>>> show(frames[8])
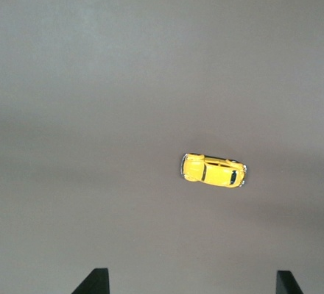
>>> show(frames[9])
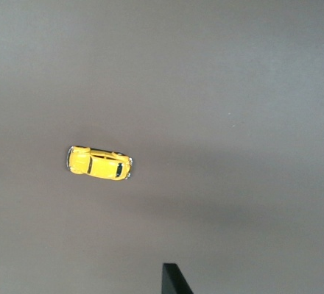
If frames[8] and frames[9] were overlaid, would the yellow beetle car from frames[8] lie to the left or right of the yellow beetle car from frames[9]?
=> right
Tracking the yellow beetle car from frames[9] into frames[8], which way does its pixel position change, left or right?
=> right
